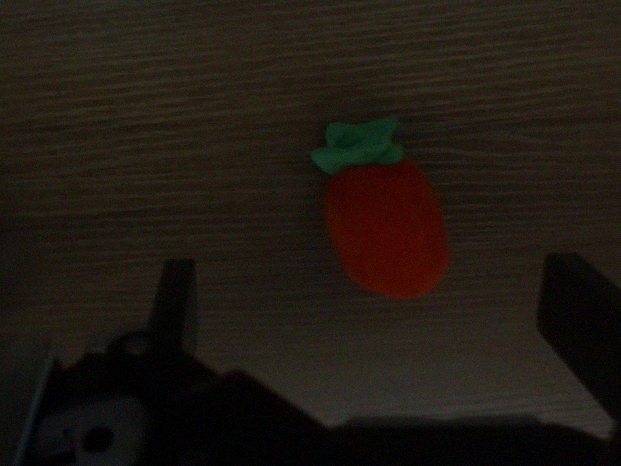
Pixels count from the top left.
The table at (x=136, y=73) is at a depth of 25.8cm.
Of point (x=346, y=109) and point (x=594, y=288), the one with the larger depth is point (x=346, y=109).
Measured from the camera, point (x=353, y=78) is 26.6cm away.
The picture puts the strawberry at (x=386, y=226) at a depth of 24.5cm.
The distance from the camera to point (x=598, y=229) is 29.7cm.
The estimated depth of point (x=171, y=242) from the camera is 28.3cm.
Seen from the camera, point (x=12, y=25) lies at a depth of 24.8cm.
